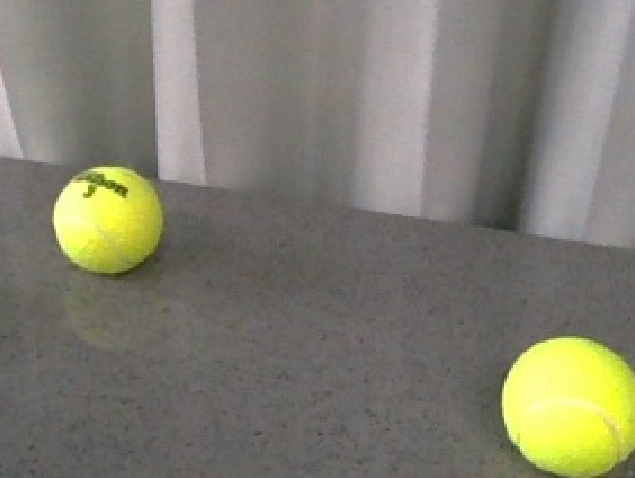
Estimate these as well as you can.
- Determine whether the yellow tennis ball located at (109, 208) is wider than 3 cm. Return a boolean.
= True
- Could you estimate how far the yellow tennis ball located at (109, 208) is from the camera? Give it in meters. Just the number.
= 0.557
